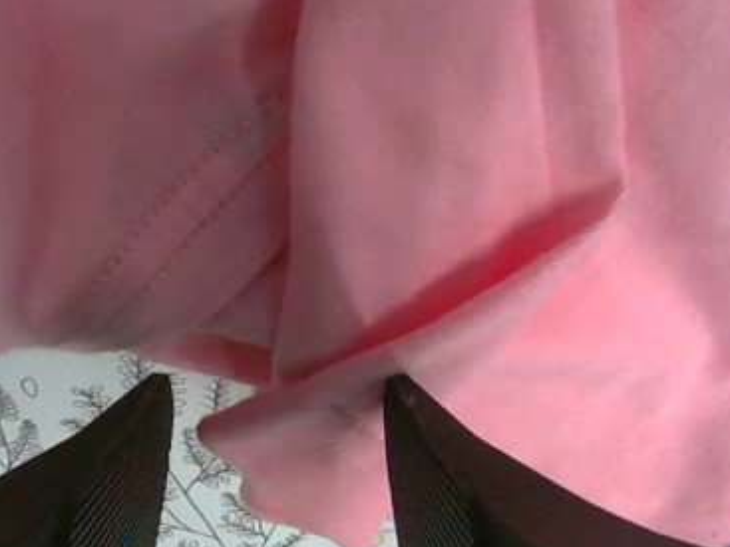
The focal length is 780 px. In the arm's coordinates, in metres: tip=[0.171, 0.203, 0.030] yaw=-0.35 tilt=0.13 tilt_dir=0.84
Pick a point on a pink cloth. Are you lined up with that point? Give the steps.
Pink cloth: at (510, 102)
Where the gripper would land: (275, 389)
Offset right in the picture ≈ 0.031 m
Offset up in the picture ≈ 0.064 m
Picture right, in the arm's axes = (cos(yaw), sin(yaw)) = (cos(-0.35), sin(-0.35)) = (0.939, -0.343)
Picture up, in the arm's axes = (-sin(yaw), cos(yaw)) = (0.343, 0.939)
Move = offset right × picture right + offset up × picture up = 0.031 × (0.939, -0.343) + 0.064 × (0.343, 0.939) = (0.051, 0.049) m
Target = tip + move = (0.171, 0.203) + (0.051, 0.049) = (0.222, 0.252) m
Length of the move = √(0.051² + 0.049²) = 0.071 m
Lined up (within 0.02 m)? 0.071 ≥ 0.02, so no
